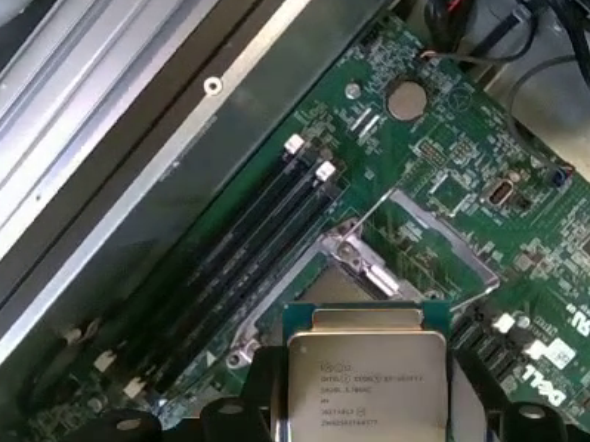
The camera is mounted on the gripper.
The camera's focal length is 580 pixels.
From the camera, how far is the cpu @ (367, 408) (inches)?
5.6 in
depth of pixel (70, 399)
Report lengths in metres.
0.321 m
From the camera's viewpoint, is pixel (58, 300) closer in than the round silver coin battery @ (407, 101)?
yes
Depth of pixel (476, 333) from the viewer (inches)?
11.5 in
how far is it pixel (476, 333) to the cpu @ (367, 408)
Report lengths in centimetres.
17.0 cm
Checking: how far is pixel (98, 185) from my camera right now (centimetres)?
15.6 cm
